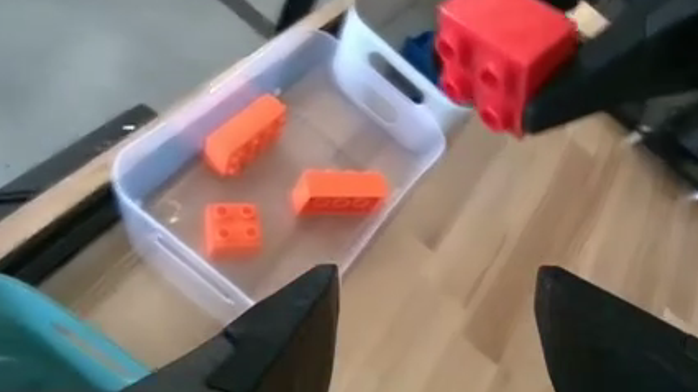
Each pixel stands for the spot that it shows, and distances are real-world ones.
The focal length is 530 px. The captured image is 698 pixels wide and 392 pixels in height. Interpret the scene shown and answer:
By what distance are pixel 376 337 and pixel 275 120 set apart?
0.175 m

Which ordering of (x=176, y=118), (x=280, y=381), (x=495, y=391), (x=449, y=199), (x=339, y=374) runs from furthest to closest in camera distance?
1. (x=449, y=199)
2. (x=495, y=391)
3. (x=339, y=374)
4. (x=176, y=118)
5. (x=280, y=381)

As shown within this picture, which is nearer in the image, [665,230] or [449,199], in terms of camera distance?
[449,199]

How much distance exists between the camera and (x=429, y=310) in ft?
1.330

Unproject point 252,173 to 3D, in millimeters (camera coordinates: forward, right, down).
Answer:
(409, -72, -17)

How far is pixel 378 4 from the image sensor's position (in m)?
0.478

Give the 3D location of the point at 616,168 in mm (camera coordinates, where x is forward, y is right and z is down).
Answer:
(577, 304, -32)

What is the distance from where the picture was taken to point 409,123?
1.482ft

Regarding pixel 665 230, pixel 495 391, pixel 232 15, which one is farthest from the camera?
pixel 232 15

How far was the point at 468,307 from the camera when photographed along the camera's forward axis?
0.418 metres

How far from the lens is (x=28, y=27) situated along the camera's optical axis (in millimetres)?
1413

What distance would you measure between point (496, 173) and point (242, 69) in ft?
0.870

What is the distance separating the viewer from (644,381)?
6.6cm

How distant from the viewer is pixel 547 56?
0.149m

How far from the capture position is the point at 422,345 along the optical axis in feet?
1.278

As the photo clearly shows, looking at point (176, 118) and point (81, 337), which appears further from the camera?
point (176, 118)

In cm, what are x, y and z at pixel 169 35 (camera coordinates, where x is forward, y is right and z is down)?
(156.7, -50.5, -45.8)

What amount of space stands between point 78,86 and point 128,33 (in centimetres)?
23.3

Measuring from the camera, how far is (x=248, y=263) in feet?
1.225

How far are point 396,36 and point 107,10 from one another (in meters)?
1.265

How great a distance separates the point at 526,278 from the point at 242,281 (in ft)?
0.800

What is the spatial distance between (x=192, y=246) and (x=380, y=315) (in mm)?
140
